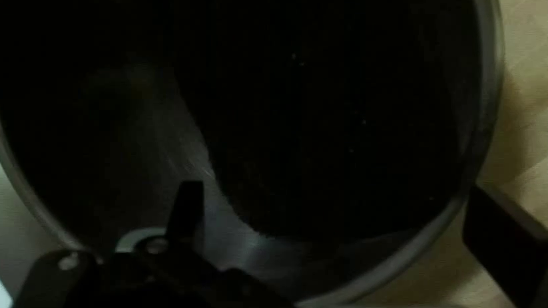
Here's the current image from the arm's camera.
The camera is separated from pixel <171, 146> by 29.3cm.
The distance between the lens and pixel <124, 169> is 26.8cm.
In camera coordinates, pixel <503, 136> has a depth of 29.0cm.
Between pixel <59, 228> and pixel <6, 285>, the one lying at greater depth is pixel <59, 228>.
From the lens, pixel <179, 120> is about 29.2cm away.
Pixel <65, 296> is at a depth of 9.4cm.
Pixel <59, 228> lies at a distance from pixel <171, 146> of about 8.7cm.
